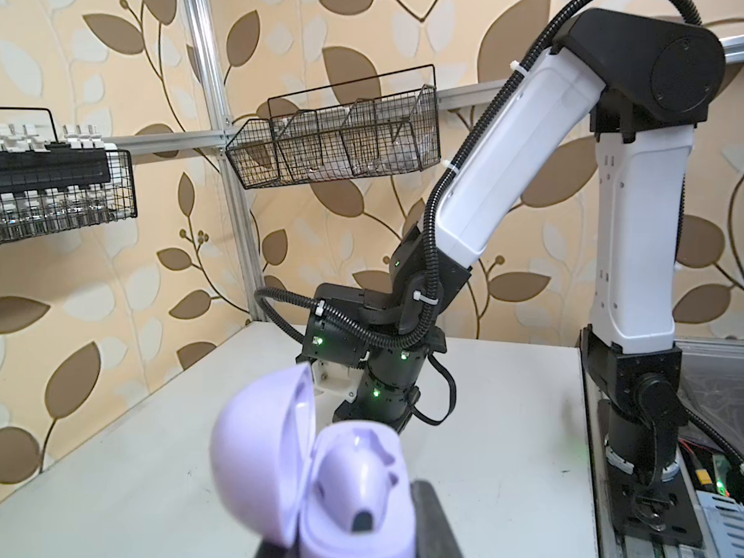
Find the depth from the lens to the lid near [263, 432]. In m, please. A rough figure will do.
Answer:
0.07 meters.
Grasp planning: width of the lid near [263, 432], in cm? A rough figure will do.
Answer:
2 centimeters.
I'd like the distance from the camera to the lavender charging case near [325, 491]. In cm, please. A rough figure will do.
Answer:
7 centimeters.
